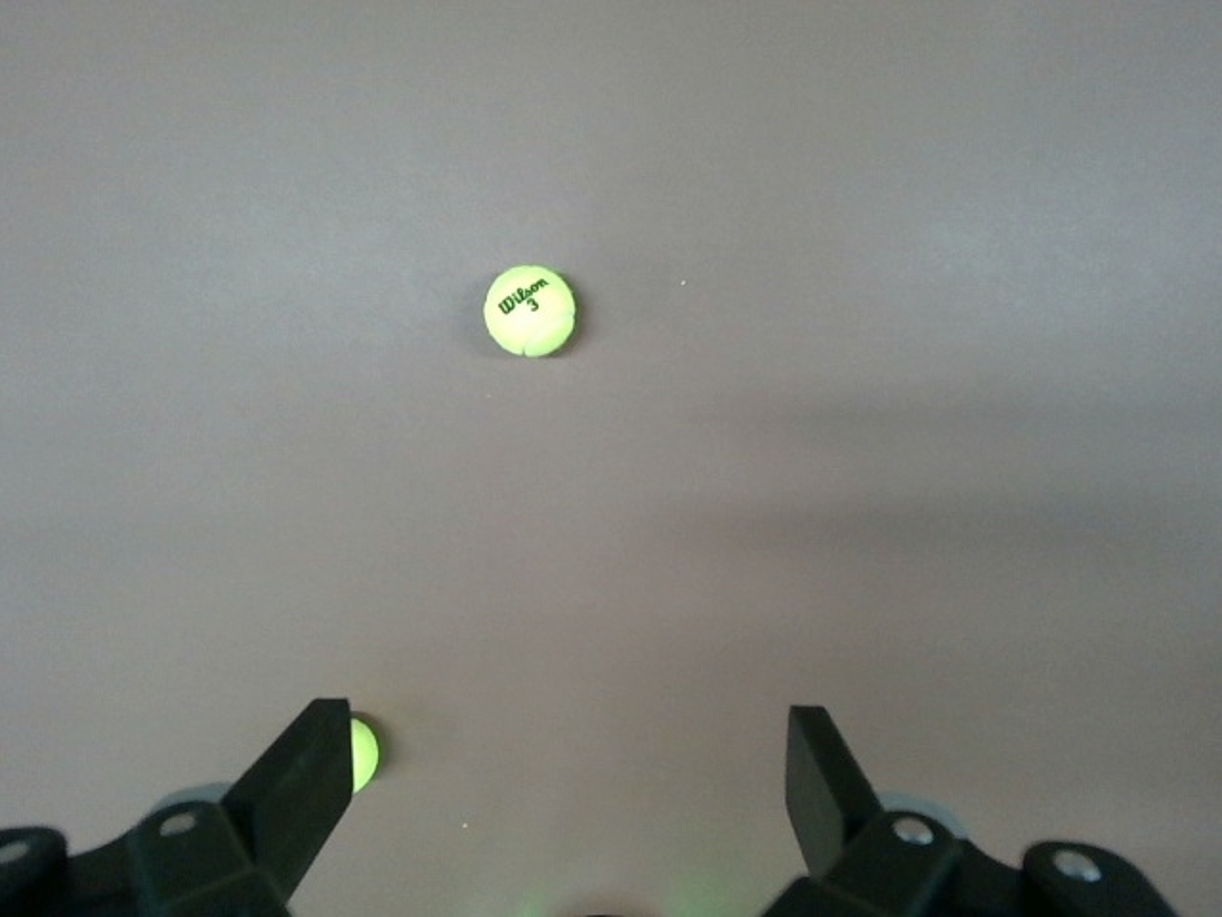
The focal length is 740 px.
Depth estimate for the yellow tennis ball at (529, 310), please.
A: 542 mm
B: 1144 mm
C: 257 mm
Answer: A: 542 mm
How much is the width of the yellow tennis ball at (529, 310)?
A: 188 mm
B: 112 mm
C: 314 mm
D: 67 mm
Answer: D: 67 mm
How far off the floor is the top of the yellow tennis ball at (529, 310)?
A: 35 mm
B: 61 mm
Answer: B: 61 mm
